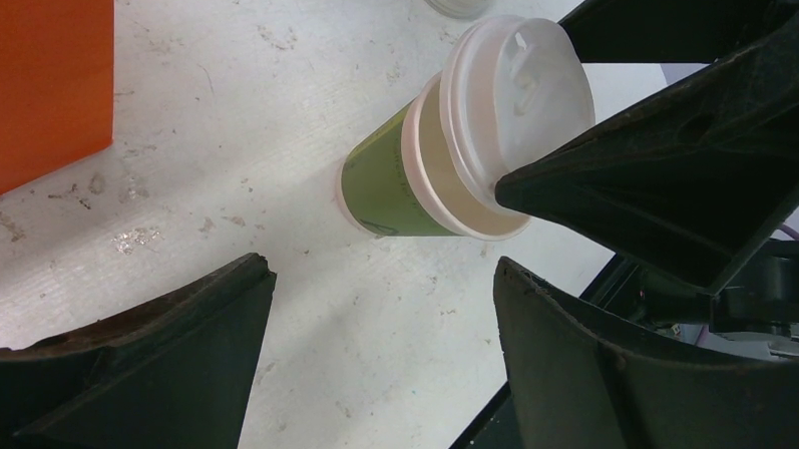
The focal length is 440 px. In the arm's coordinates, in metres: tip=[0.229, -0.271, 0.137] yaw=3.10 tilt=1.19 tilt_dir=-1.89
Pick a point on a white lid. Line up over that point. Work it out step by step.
White lid: at (515, 89)
Going straight down, the gripper lands at: (264, 282)
Offset right in the picture ≈ 0.049 m
Offset up in the picture ≈ 0.071 m
Picture right, in the arm's axes = (cos(yaw), sin(yaw)) = (cos(3.10), sin(3.10)) = (-0.999, 0.042)
Picture up, in the arm's axes = (-sin(yaw), cos(yaw)) = (-0.042, -0.999)
Move = offset right * picture right + offset up * picture up = 0.049 * (-0.999, 0.042) + 0.071 * (-0.042, -0.999) = (-0.052, -0.069) m
Goal = tip + move = (0.229, -0.271) + (-0.052, -0.069) = (0.177, -0.340) m
Distance to move = sqrt((-0.052)^2 + (-0.069)^2) = 0.086 m
Lined up before the move (within 0.02 m)? 0.086 >= 0.02, so no
